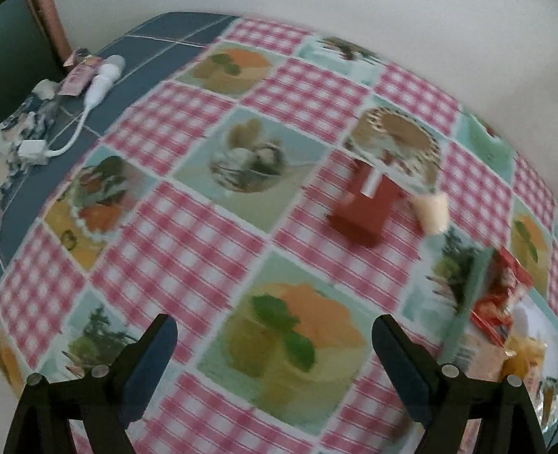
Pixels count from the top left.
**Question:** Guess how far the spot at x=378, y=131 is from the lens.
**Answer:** Approximately 0.274 m.

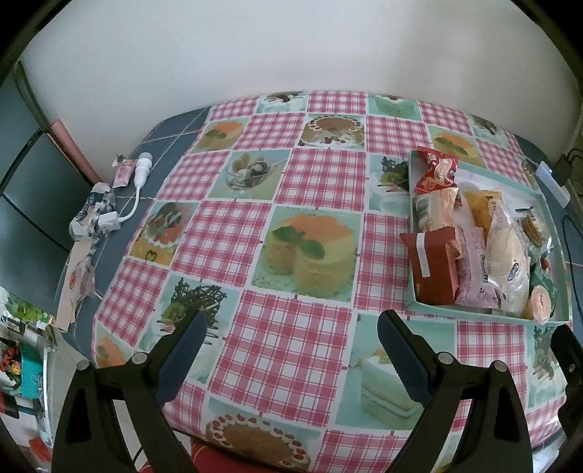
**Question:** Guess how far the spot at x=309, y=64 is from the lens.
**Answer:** Approximately 0.393 m.

